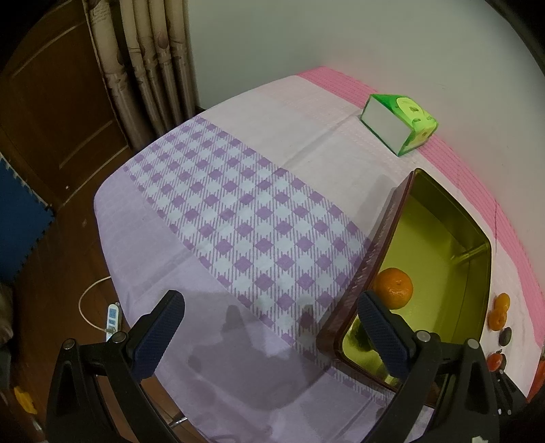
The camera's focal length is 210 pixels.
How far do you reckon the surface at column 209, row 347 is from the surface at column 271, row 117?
30.1 centimeters
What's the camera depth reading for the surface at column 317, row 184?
23.1 centimeters
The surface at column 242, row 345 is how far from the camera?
15.6 centimeters
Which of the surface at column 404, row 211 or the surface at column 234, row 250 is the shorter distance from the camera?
the surface at column 234, row 250
